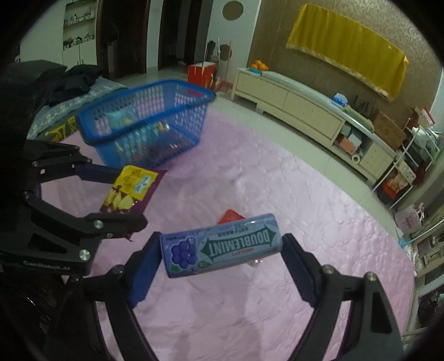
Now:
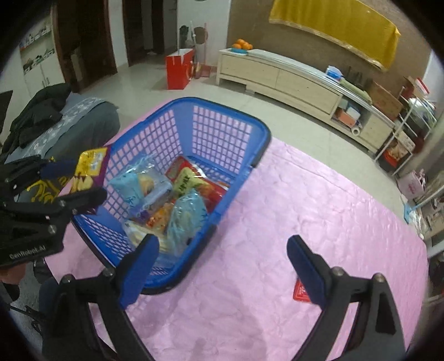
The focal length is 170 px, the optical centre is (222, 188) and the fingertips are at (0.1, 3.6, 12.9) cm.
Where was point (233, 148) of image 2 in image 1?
[197, 115]
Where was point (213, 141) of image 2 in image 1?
[185, 111]
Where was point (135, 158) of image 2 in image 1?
[127, 109]
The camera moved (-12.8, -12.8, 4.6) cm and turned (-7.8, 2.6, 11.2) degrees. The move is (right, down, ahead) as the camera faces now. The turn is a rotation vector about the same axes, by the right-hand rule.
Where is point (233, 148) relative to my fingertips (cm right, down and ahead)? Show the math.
Match in image 1: (197, 115)
Lens distortion: too large to triangulate
Depth ≈ 28.3 cm
Right of the camera ≈ 1.9 cm
Down from the camera ≈ -6.8 cm
From the fingertips = (right, down, depth) - fingertips = (1.9, -6.8, 28.3) - (0.1, 3.6, 12.9) = (1.8, -10.4, 15.4) cm
Would closing now pinch that exact spot? no
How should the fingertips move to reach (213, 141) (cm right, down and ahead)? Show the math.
Match in image 1: (185, 111)
Lens distortion: too large to triangulate
Depth ≈ 29.6 cm
Right of the camera ≈ -1.7 cm
Down from the camera ≈ -8.4 cm
From the fingertips = (right, down, depth) - fingertips = (-1.7, -8.4, 29.6) - (0.1, 3.6, 12.9) = (-1.8, -12.0, 16.7) cm
Would closing now pinch that exact spot? no
